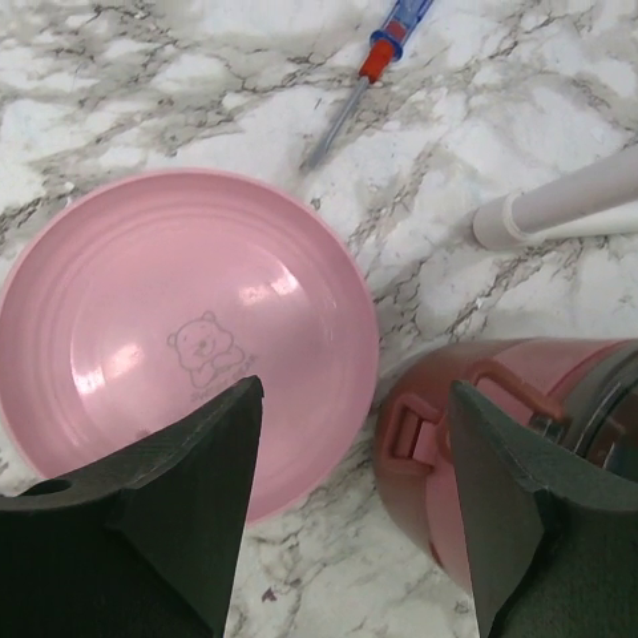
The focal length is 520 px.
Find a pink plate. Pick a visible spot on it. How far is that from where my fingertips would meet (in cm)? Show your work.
Where the fingertips would meet: at (354, 391), depth ~ 14.9 cm
Pink plate: at (177, 285), depth ~ 29.9 cm
Forward = object depth - fingertip depth = 29.9 - 14.9 = 15.0 cm
Right of the fingertips ~ -10.9 cm
Down from the fingertips ~ -4.2 cm
Distance = sqrt(forward**2 + right**2 + down**2) = sqrt(15.0**2 + (-10.9)**2 + (-4.2)**2) = 19.0 cm
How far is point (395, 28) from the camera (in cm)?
33.8
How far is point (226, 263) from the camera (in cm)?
30.9
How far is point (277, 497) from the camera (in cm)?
30.1
